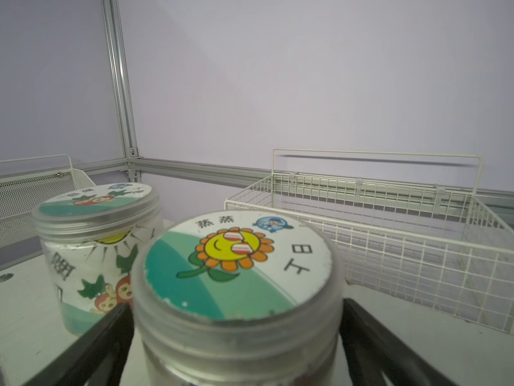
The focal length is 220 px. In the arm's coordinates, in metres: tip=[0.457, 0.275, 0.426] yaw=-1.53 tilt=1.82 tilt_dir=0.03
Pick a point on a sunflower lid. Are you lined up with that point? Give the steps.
Sunflower lid: pixel (235, 264)
Spot straight below the gripper: (234, 312)
Error right in the image ≈ 0.001 m
Error up in the image ≈ -0.008 m (as if seen from straight overhead; perspective puts the point's pixel above the landing spot)
Image right, in the arm's axes = (cos(yaw), sin(yaw)) = (cos(-1.53), sin(-1.53)) = (0.041, -0.999)
Image up, in the arm's axes = (-sin(yaw), cos(yaw)) = (0.999, 0.041)
Move = error right * image right + error up * image up = 0.001 * (0.041, -0.999) + (-0.008) * (0.999, 0.041) = (-0.008, -0.001) m
Goal = tip + move = (0.457, 0.275) + (-0.008, -0.001) = (0.449, 0.274) m
Length of the move = sqrt((-0.008)^2 + (-0.001)^2) = 0.008 m
Lined up (within 0.02 m)? 0.008 < 0.02, so yes
